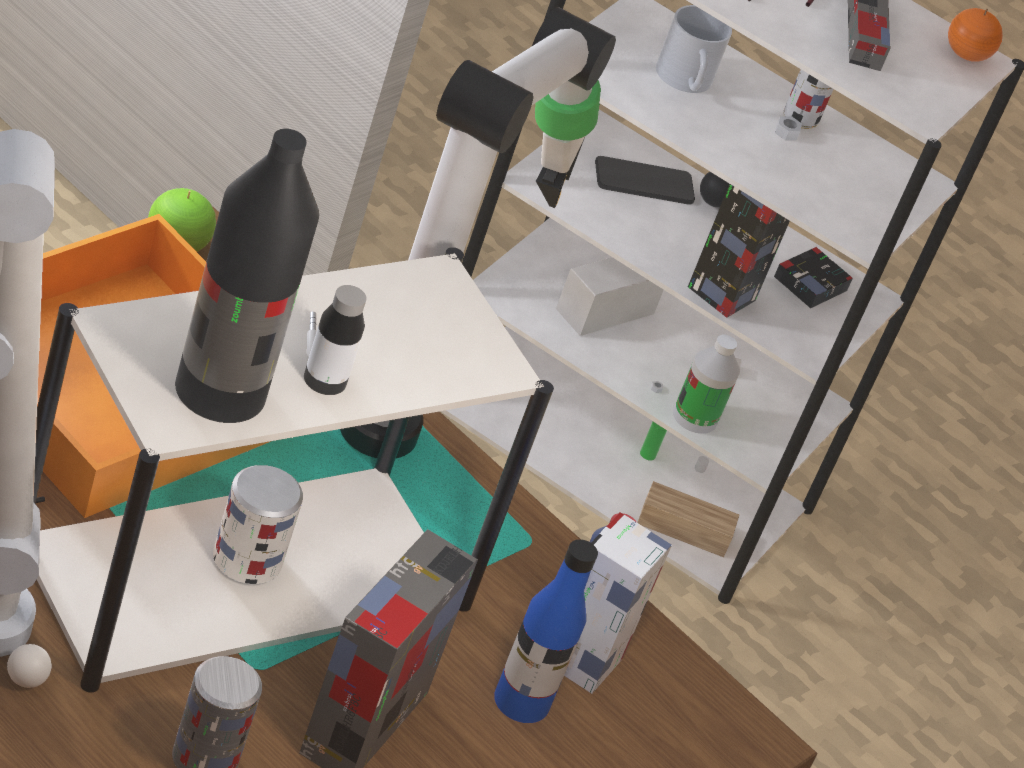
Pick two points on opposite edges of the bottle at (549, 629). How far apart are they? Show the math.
True size ≈ 5.8 cm
Edges: (523, 619), (577, 641)
Size in pixels = √((577 - 523)² + (641 - 619)²) = 58 px
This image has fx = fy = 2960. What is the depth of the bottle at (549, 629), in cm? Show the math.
Distance = focal length · true size / size in pixels = 2960 · 5.8 / 58 = 296.0 cm
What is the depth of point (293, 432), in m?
2.802
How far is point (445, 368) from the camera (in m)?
2.921
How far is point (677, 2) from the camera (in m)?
5.515
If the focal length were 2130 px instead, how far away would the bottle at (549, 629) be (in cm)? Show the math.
Distance = focal length · true size / size in pixels = 2130 · 5.8 / 58 = 213.0 cm
